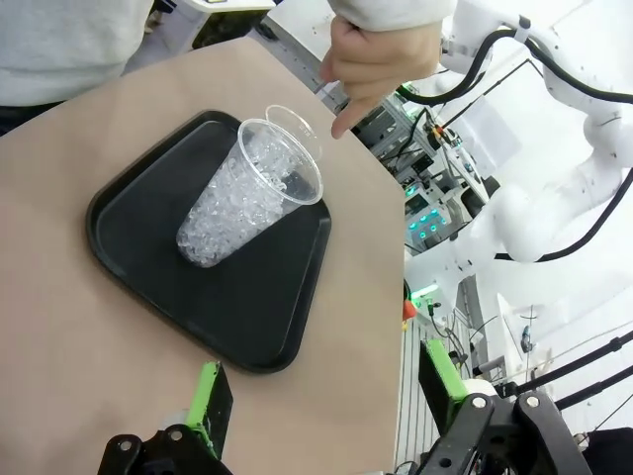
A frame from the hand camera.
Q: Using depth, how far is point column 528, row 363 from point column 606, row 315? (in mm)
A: about 1492 mm
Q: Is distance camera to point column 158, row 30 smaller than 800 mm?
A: no
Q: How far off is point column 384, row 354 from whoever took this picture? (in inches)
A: about 20.3 in
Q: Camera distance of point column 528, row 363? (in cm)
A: about 104.3 cm
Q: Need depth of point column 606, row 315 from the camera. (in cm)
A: about 185.2 cm
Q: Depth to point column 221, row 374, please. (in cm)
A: about 12.4 cm
